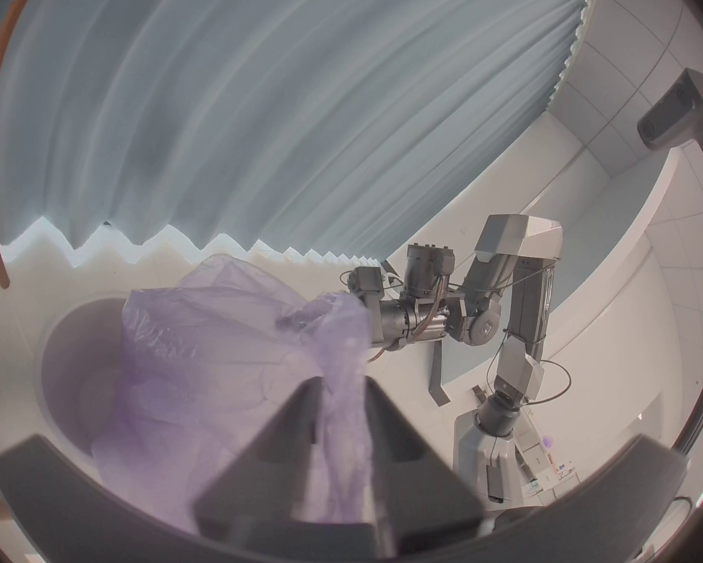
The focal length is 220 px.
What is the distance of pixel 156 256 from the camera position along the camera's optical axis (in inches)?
19.50

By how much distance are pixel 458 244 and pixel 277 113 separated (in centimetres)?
222.3

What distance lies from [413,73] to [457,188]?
5.365 feet

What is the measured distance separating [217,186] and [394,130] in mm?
677

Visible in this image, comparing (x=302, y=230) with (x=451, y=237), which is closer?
(x=302, y=230)

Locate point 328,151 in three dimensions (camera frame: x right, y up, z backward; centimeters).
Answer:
(-7.2, 42.6, -64.1)

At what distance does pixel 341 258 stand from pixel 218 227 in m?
1.073

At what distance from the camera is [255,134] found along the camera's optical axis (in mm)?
451

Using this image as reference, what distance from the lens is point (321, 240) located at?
121.3cm

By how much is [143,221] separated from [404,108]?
3.006 ft

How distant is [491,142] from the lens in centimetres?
141.3

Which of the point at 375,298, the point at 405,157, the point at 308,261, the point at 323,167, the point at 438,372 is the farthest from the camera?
the point at 438,372

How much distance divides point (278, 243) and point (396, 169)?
0.684 meters

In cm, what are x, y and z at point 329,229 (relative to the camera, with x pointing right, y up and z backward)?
(-11.8, 28.1, -114.7)

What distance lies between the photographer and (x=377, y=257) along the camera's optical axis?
2231 millimetres

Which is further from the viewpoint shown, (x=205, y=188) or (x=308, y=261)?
(x=308, y=261)

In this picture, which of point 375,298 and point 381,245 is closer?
point 375,298

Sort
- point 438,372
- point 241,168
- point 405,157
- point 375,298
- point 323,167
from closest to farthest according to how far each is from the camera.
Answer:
point 375,298
point 241,168
point 323,167
point 405,157
point 438,372

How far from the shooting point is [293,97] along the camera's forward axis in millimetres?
412

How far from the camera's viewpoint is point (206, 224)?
1.884ft

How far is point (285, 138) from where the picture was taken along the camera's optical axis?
0.470 meters

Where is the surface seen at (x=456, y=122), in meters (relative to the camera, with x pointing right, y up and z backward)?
(0.565, 0.810, -0.909)

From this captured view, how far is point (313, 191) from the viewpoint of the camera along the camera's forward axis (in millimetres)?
834
